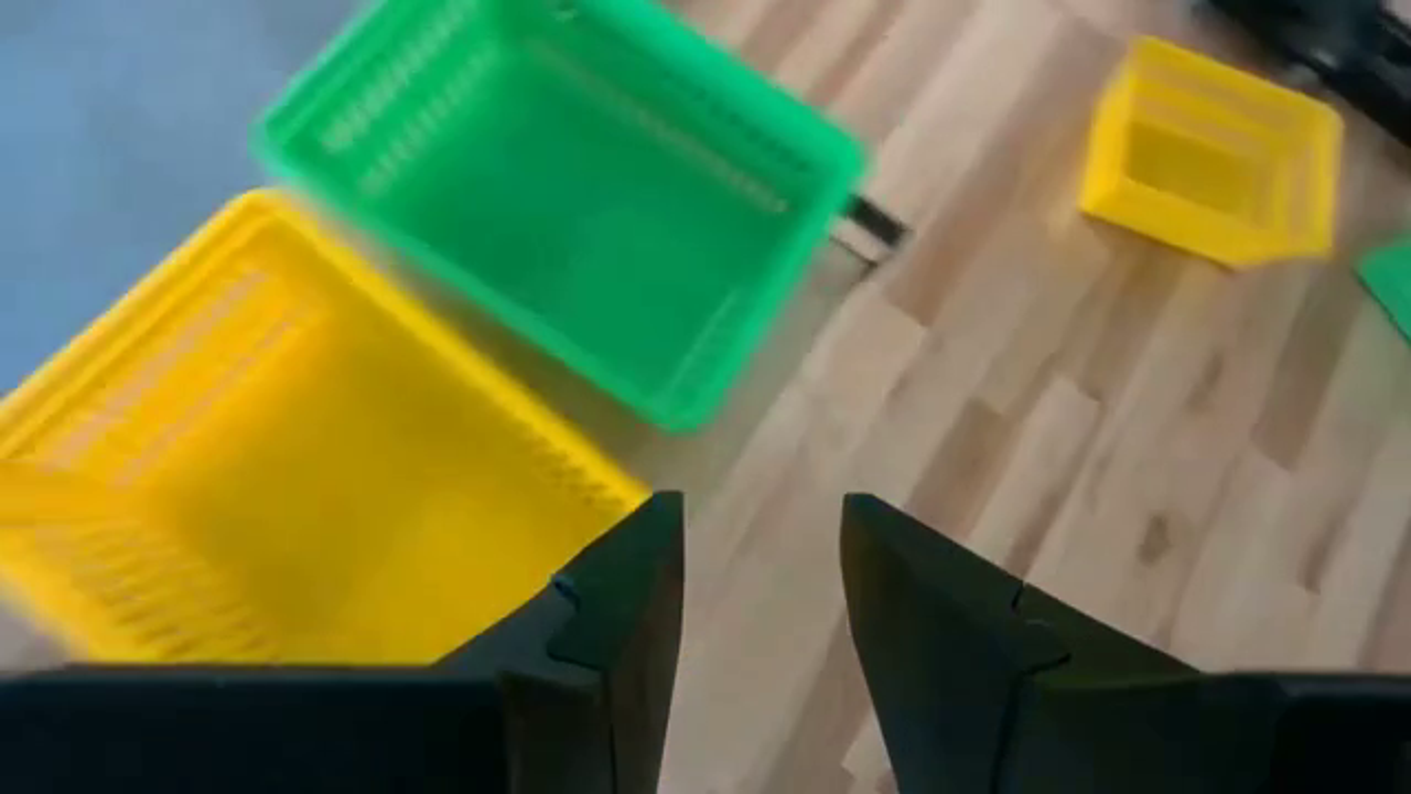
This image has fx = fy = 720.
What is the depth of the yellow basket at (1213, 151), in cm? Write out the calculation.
Physical size ≈ 12.5 cm
Opposite edges: (1187, 251), (1252, 77)
Size in pixels = √((1252 − 1187)² + (251 − 77)²) = 186 px
Distance from the camera = focal length × physical size ÷ size in pixels = 720 × 12.5 ÷ 186 = 48.4 cm
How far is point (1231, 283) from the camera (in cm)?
51.1
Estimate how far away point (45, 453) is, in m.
0.196
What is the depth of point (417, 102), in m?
0.256
